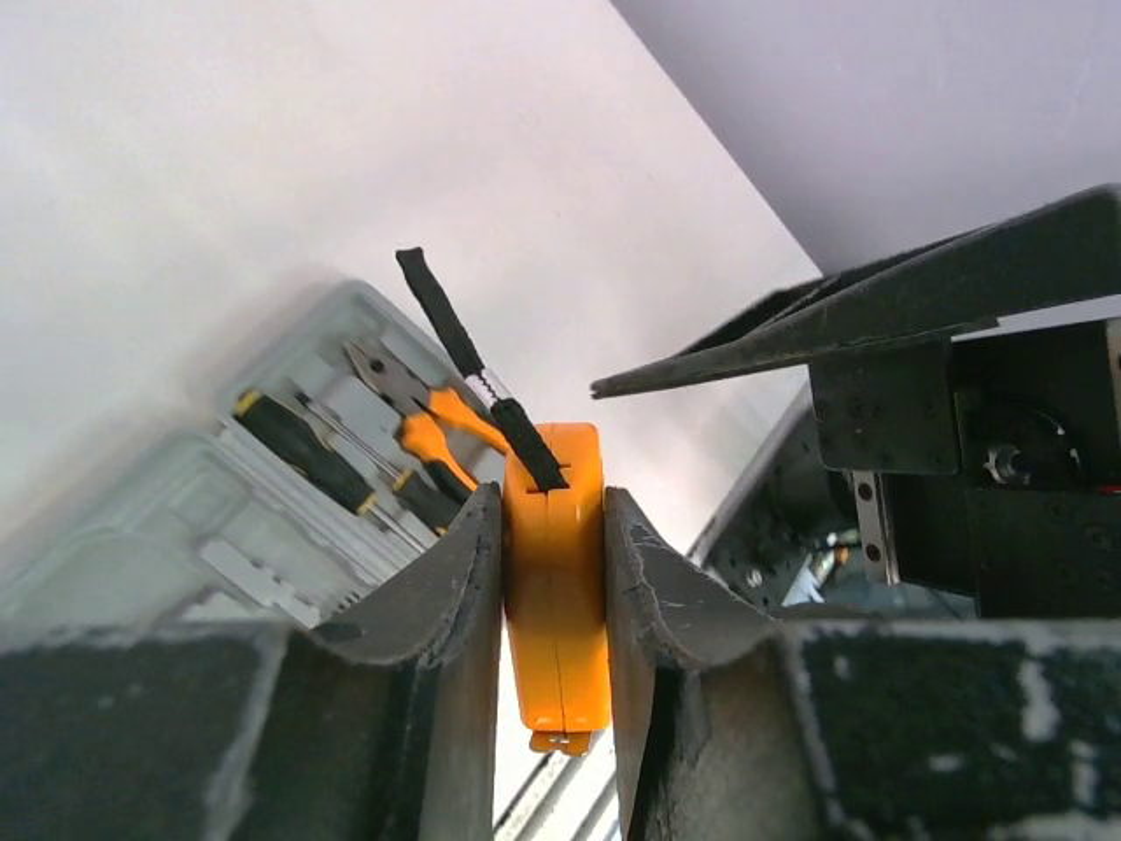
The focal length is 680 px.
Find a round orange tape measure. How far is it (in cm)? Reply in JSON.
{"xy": [554, 530], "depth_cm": 12.9}
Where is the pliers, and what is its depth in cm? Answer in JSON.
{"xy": [423, 403], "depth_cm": 40.6}
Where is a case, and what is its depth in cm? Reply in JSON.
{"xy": [212, 530], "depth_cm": 33.8}
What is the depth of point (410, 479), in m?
0.386
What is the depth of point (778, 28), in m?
0.633
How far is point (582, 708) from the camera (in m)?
0.147
